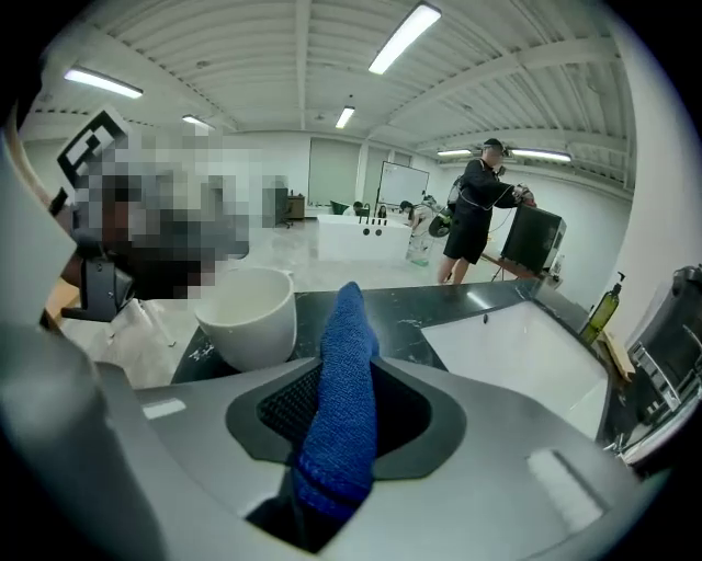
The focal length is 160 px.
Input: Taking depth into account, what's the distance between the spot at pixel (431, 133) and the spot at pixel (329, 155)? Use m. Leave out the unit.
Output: 2.87
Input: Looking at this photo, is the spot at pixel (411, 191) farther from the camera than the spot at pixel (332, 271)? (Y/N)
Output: Y
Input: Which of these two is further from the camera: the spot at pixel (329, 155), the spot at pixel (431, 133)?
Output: spot at pixel (329, 155)
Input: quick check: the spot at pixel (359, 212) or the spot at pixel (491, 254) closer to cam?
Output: spot at pixel (491, 254)
